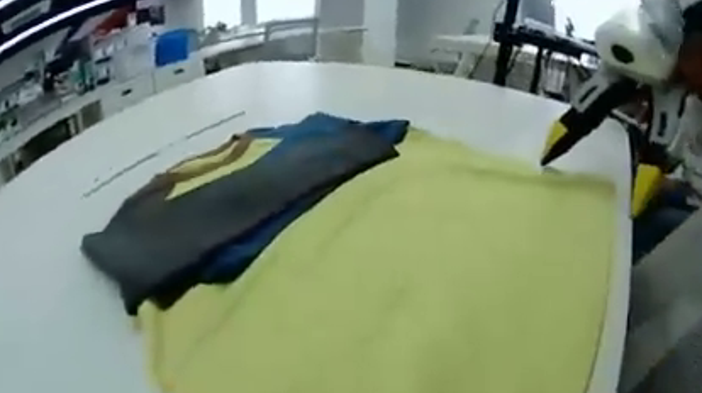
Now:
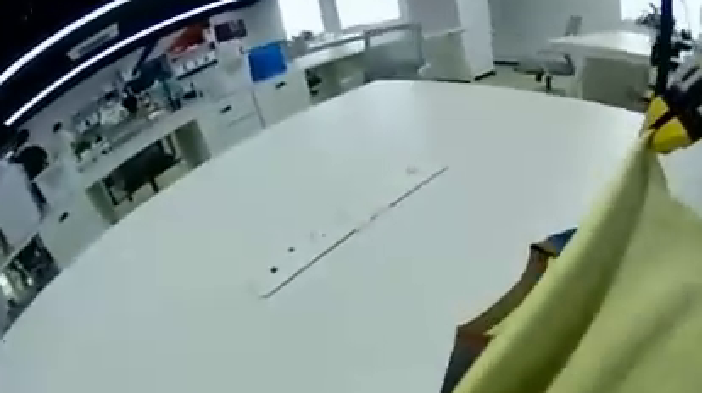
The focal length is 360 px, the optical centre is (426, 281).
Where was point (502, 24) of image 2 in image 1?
[408, 27]
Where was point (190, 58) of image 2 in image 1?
[111, 42]
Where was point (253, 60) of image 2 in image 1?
[159, 45]
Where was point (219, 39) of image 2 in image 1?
[137, 23]
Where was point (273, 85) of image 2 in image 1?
[172, 71]
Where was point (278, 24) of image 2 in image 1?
[199, 14]
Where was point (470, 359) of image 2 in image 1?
[168, 206]
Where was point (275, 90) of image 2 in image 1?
[173, 76]
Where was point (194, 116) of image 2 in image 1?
[98, 97]
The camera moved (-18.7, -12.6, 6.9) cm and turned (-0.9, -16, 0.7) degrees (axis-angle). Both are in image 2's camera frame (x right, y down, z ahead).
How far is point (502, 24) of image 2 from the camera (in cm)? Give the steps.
Same point in image 1: (408, 27)
Lens distortion: too large to triangulate
Depth: about 404.1 cm
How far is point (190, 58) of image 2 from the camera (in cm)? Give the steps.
Same point in image 1: (111, 42)
Lens distortion: too large to triangulate
Depth: about 437.0 cm
